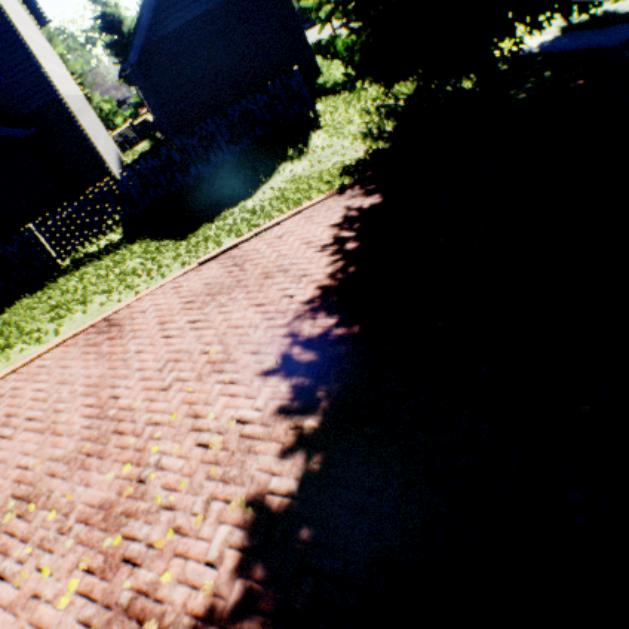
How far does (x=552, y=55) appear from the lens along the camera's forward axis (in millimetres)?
11946

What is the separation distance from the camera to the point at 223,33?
13.3 m

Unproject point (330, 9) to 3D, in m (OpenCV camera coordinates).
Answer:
(0.37, -7.02, 10.26)

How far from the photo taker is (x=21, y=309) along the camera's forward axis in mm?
10236

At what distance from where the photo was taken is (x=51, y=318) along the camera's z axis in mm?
9027

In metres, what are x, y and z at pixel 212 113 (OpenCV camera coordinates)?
(-3.24, -6.44, 14.22)

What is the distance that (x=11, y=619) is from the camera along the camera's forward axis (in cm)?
408

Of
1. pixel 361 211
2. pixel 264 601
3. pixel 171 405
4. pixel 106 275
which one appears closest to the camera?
pixel 264 601

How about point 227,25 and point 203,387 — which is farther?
point 227,25

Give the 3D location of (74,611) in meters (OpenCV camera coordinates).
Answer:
(-1.95, 2.37, 3.93)

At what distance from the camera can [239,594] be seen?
360 centimetres

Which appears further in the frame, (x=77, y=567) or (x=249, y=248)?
(x=249, y=248)

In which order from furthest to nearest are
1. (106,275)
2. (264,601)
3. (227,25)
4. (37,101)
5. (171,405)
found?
(227,25) > (37,101) > (106,275) > (171,405) > (264,601)

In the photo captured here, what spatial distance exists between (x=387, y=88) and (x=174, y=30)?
728 centimetres

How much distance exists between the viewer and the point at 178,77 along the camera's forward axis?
43.9 ft

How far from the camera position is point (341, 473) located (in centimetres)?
412

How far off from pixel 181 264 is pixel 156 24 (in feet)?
27.8

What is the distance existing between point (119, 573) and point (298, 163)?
9.52 meters

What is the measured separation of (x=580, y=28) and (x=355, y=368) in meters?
12.8

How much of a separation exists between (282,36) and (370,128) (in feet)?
17.6

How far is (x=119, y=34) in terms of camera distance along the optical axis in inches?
1291

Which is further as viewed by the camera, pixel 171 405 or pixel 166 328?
pixel 166 328

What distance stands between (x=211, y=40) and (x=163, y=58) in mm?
1560
